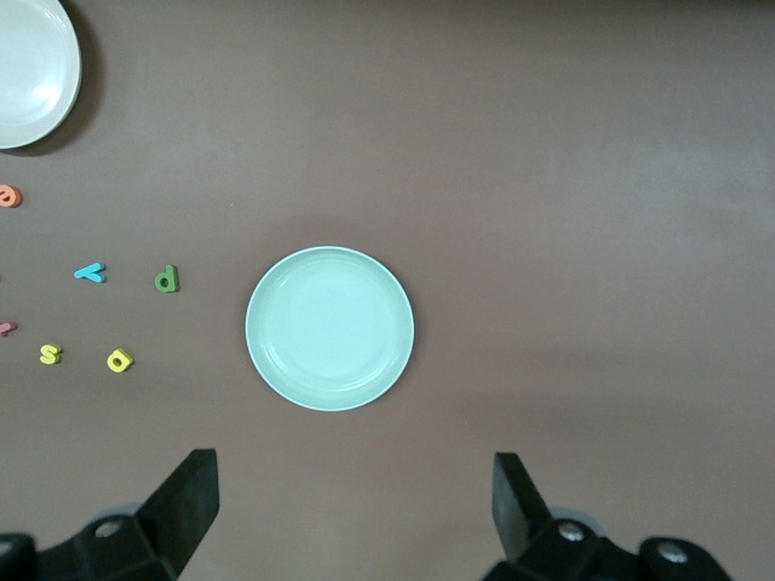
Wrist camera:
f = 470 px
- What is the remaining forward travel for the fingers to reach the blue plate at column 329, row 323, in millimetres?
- 409 millimetres from the fingertips.
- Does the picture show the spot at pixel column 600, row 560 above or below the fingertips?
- The spot at pixel column 600, row 560 appears below the fingertips in the picture.
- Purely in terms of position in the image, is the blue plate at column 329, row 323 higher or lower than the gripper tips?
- In the image, the blue plate at column 329, row 323 appears higher than the gripper tips.
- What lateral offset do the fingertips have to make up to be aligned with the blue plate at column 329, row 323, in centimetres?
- Roughly 5.9 centimetres left.
